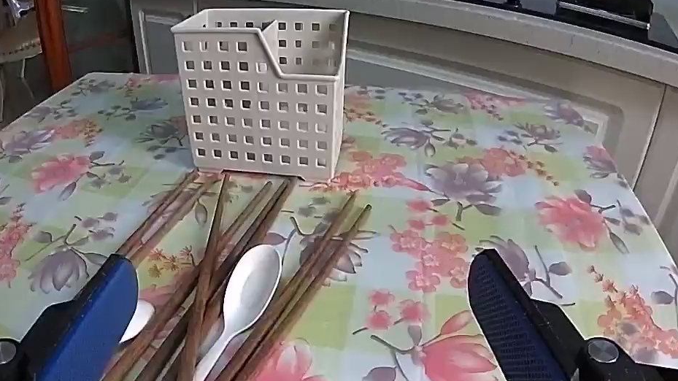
depth of the white basket
A rough figure will do.
Answer: Around 38 cm
how wide the white basket is? A rough figure will do.
Answer: Around 15 cm
Which is further into the scene, the white spoon @ (251, 285) or the stove @ (592, 5)?
Answer: The stove
